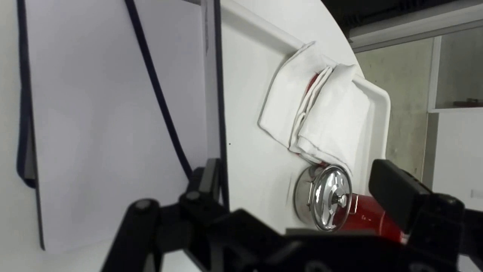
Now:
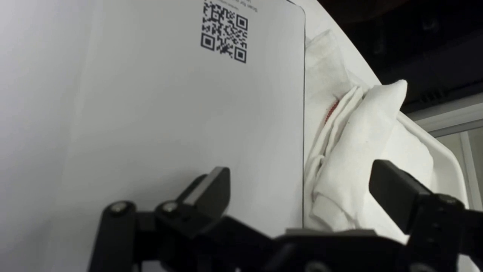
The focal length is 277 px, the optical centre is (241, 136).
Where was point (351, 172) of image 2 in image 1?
[318, 123]
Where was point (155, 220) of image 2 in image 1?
on the gripper
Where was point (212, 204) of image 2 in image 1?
on the gripper
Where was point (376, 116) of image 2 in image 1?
[336, 88]
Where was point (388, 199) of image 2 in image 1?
on the gripper
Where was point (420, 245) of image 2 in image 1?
on the gripper
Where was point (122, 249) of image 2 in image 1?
on the gripper
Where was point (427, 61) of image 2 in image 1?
out of view
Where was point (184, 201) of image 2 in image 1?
on the gripper
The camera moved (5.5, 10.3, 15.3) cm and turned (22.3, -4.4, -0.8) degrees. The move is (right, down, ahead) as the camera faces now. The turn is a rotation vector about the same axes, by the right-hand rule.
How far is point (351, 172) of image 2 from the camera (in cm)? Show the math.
Same point in image 1: (318, 123)
Lens distortion: small
With the camera's turn undone = (318, 123) rotated by (-22.3, 4.4, 0.8) degrees = (347, 237)
Disparity in y = 237 - 172 = 65 px
Pixels from centre = 237 - 136 = 101 px
Depth = (focal length * move down - pixels from centre * move ahead) / disparity = (277 * 10.3 - 101 * 15.3) / 65 = (2853.1 - 1545.3) / 65 = 1307.8 / 65 = 20.1 cm
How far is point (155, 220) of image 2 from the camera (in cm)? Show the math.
Same point in image 1: it moves with the camera, so can't triangulate
Depth: about 10.2 cm
